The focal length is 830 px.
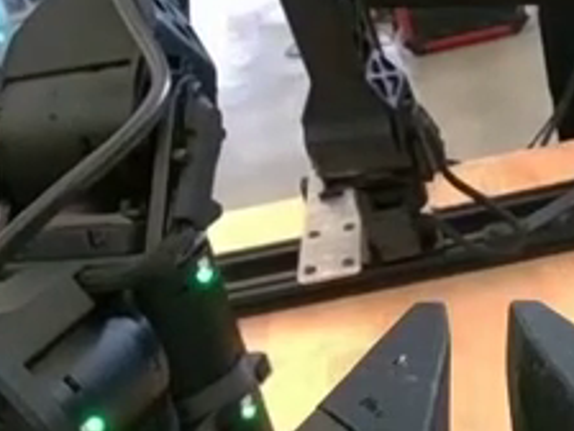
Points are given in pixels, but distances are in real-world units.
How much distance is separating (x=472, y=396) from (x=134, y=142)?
314 mm

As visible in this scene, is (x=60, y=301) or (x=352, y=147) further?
(x=352, y=147)

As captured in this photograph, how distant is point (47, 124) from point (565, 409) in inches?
9.58

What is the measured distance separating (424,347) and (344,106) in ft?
1.592

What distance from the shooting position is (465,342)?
1.807 ft

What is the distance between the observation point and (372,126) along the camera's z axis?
0.572 m

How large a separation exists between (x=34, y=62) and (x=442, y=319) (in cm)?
23.6

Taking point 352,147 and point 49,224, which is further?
point 352,147

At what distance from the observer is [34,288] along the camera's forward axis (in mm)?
264

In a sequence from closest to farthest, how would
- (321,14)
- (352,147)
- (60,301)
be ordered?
(60,301) → (321,14) → (352,147)

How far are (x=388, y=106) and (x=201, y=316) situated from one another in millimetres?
293

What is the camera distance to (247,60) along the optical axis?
12.549 feet

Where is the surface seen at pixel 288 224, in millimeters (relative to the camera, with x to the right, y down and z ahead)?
(4, 8, 734)

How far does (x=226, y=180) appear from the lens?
2.790 m

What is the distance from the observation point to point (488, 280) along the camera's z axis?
603mm

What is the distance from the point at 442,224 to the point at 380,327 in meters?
0.097

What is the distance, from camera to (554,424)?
0.080 meters

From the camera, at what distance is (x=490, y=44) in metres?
3.271

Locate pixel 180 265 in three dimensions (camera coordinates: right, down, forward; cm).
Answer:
(-3.5, 1.7, 29.3)

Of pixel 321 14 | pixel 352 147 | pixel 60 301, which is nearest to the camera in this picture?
pixel 60 301

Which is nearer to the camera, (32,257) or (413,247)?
(32,257)

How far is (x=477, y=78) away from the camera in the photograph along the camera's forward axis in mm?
2981

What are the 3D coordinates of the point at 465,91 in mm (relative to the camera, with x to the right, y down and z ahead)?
(643, -446, 2918)
